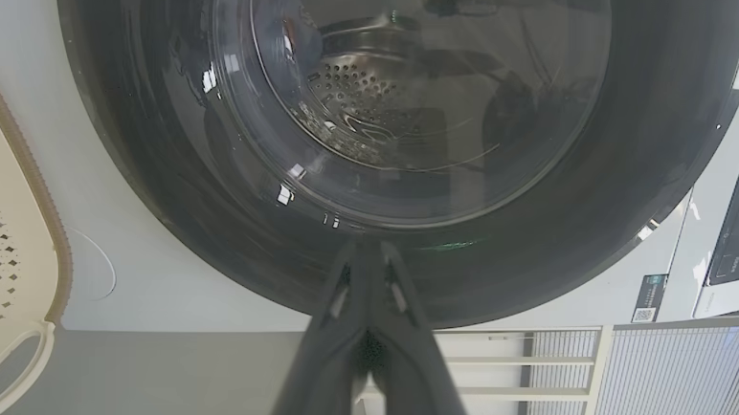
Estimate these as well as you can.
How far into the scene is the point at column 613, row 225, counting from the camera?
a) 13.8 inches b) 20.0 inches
a
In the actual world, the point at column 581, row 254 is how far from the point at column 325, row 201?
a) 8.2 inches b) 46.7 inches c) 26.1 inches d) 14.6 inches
a
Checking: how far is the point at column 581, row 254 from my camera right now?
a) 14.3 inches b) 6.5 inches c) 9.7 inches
a
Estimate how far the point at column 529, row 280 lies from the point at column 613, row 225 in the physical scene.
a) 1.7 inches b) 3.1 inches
b
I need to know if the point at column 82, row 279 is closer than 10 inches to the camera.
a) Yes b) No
b
